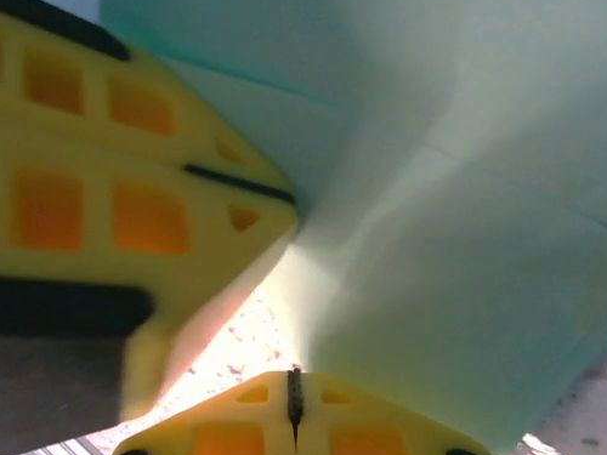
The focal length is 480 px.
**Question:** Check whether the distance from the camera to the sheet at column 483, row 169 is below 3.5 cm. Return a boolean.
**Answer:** false

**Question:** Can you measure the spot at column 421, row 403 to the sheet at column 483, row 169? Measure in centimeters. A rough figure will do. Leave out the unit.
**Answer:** 5

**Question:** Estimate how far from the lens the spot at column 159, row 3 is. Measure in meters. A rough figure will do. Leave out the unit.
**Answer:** 0.08

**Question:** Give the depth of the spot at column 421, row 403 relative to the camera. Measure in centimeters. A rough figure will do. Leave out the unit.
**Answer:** 9

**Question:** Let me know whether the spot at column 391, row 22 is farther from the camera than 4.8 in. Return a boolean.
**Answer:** false

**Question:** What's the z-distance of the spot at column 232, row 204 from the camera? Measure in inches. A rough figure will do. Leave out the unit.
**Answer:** 3

